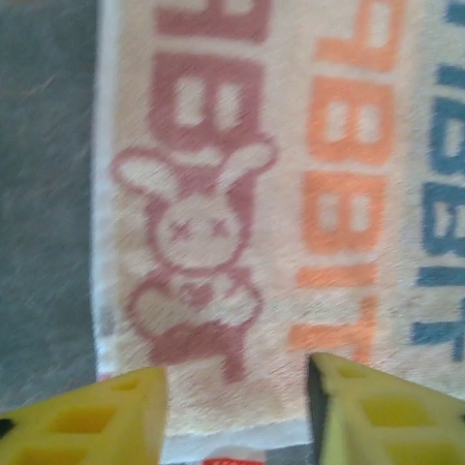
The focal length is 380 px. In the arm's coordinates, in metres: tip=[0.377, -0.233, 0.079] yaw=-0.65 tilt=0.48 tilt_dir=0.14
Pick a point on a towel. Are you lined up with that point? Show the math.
Towel: pixel (320, 170)
Where the gripper would land: (186, 308)
Error right in the image ≈ 0.058 m
Error up in the image ≈ 0.052 m
Image right, in the arm's axes = (cos(yaw), sin(yaw)) = (cos(-0.65), sin(-0.65)) = (0.796, -0.605)
Image up, in the arm's axes = (-sin(yaw), cos(yaw)) = (0.605, 0.796)
Move = error right * image right + error up * image up = 0.058 * (0.796, -0.605) + 0.052 * (0.605, 0.796) = (0.078, 0.006) m
Target = tip + move = (0.377, -0.233) + (0.078, 0.006) = (0.455, -0.227) m
Length of the move = sqrt(0.078^2 + 0.006^2) = 0.078 m
Lined up (within 0.02 m)? 0.078 >= 0.02, so no
